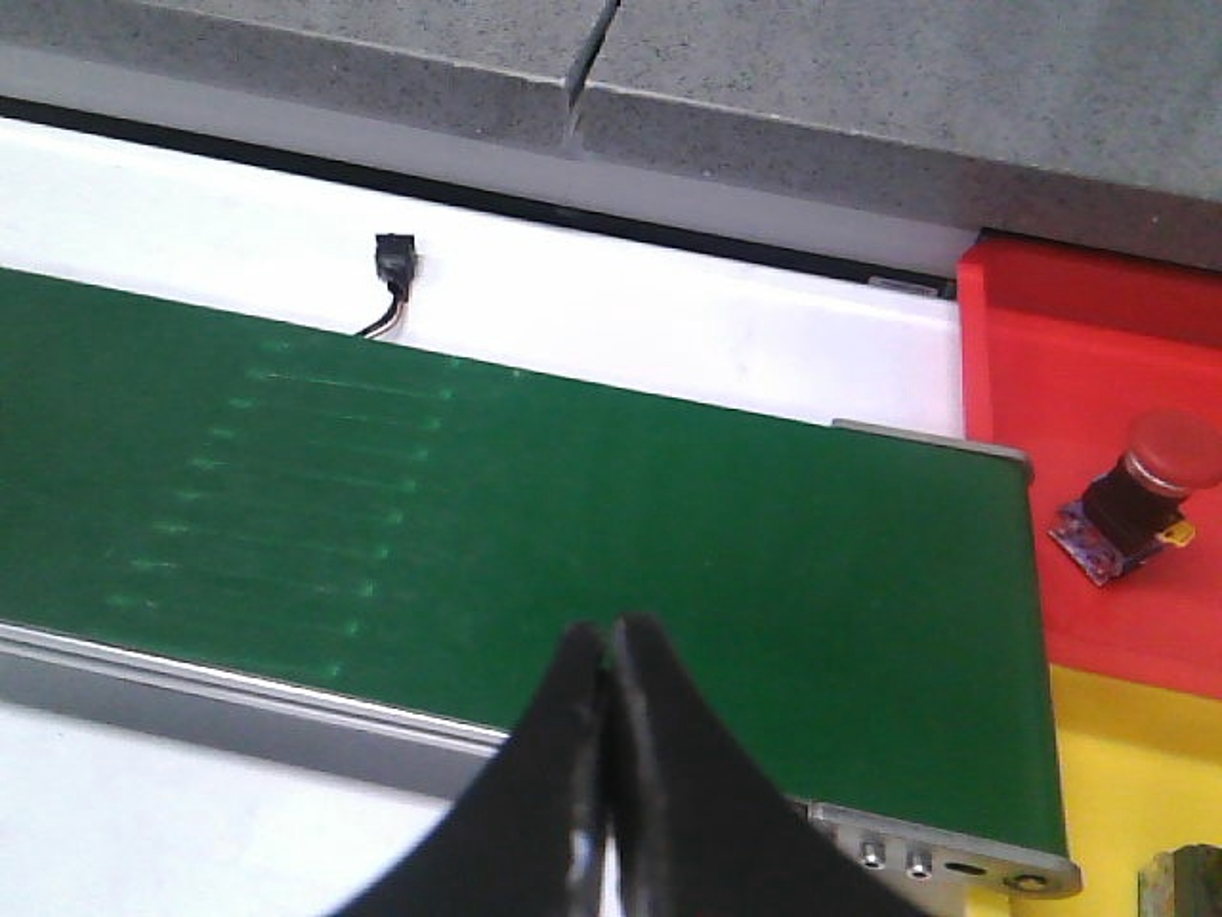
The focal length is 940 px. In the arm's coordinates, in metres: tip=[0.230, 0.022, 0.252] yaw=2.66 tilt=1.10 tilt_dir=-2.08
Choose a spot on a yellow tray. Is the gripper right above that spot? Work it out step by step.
Yellow tray: at (1127, 765)
Where the gripper would land: below the image
Error right in the image ≈ 0.202 m
Error up in the image ≈ 0.094 m
Image right, in the arm's axes = (cos(yaw), sin(yaw)) = (cos(2.66), sin(2.66)) = (-0.886, 0.463)
Image up, in the arm's axes = (-sin(yaw), cos(yaw)) = (-0.463, -0.886)
Move = error right · image right + error up · image up = 0.202 · (-0.886, 0.463) + 0.094 · (-0.463, -0.886) = (-0.222, 0.010) m
Target = tip + move = (0.230, 0.022) + (-0.222, 0.010) = (0.008, 0.032) m
Distance to move = √((-0.222)² + 0.010²) = 0.222 m
Lined up (within 0.02 m)? 0.222 ≥ 0.02, so no
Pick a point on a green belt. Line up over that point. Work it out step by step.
Green belt: at (573, 499)
Where the gripper would land: below the image
Error right in the image ≈ -0.010 m
Error up in the image ≈ 0.157 m
Image right, in the arm's axes = (cos(yaw), sin(yaw)) = (cos(2.66), sin(2.66)) = (-0.886, 0.463)
Image up, in the arm's axes = (-sin(yaw), cos(yaw)) = (-0.463, -0.886)
Move = error right · image right + error up · image up = -0.010 · (-0.886, 0.463) + 0.157 · (-0.463, -0.886) = (-0.064, -0.144) m
Target = tip + move = (0.230, 0.022) + (-0.064, -0.144) = (0.166, -0.122) m
Distance to move = √((-0.064)² + (-0.144)²) = 0.158 m
Lined up before the move (within 0.02 m)? 0.158 ≥ 0.02, so no
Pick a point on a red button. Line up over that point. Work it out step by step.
Red button: at (1146, 486)
Where the gripper would land: below the image
Error right in the image ≈ 0.214 m
Error up in the image ≈ 0.180 m
Image right, in the arm's axes = (cos(yaw), sin(yaw)) = (cos(2.66), sin(2.66)) = (-0.886, 0.463)
Image up, in the arm's axes = (-sin(yaw), cos(yaw)) = (-0.463, -0.886)
Move = error right · image right + error up · image up = 0.214 · (-0.886, 0.463) + 0.180 · (-0.463, -0.886) = (-0.273, -0.060) m
Target = tip + move = (0.230, 0.022) + (-0.273, -0.060) = (-0.043, -0.038) m
Distance to move = √((-0.273)² + (-0.060)²) = 0.280 m
Lined up before the move (within 0.02 m)? 0.280 ≥ 0.02, so no
